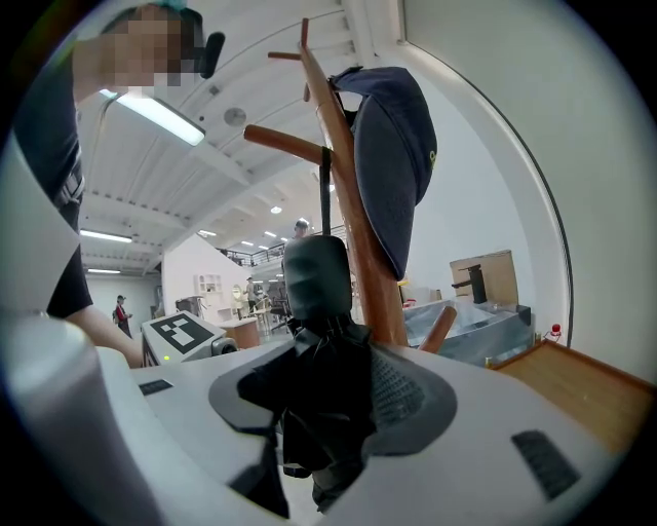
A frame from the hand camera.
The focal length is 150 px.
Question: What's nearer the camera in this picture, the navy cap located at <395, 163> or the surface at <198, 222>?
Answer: navy cap located at <395, 163>

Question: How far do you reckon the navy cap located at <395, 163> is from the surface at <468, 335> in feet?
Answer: 1.8

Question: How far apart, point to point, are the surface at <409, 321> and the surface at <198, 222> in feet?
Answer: 12.6

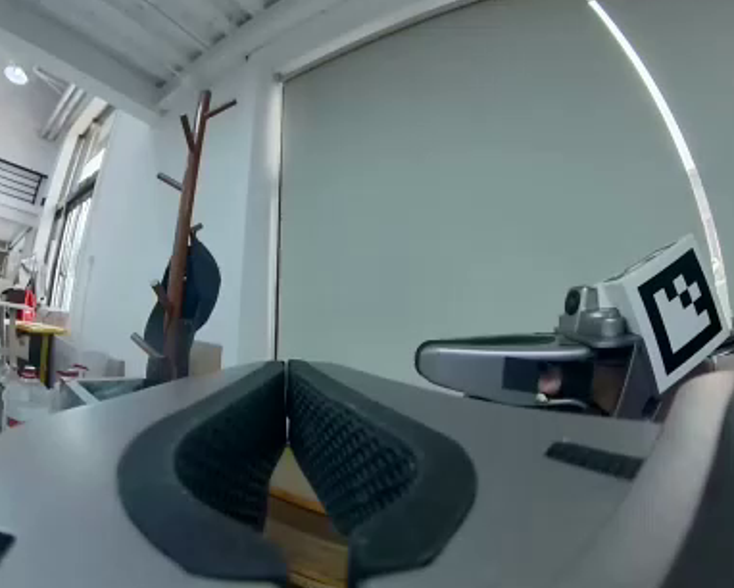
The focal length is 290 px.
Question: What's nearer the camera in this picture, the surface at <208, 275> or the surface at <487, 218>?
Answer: surface at <208, 275>

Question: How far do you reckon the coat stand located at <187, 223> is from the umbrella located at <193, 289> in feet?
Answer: 0.5

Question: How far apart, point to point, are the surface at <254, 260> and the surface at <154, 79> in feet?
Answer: 6.6

